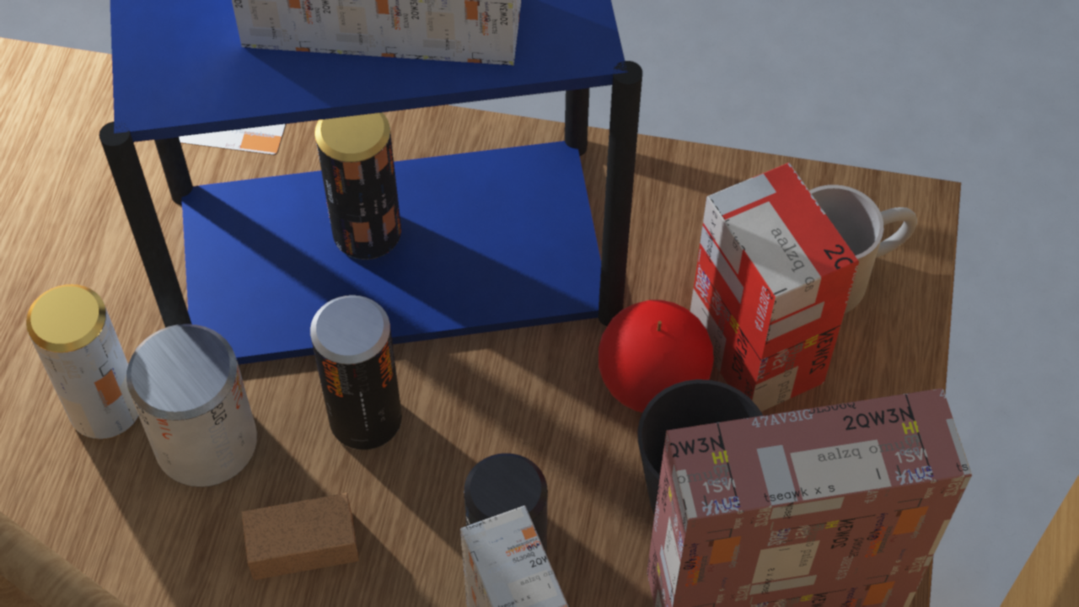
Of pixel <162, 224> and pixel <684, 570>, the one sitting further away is pixel <162, 224>.
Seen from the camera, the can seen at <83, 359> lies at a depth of 4 feet.
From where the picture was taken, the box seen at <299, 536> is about 4 feet away.
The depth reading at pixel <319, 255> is 4 feet.
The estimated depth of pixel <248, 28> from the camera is 4 feet.
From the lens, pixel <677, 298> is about 4 feet away.
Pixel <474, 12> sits 3 feet from the camera.
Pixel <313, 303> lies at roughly 4 feet from the camera.
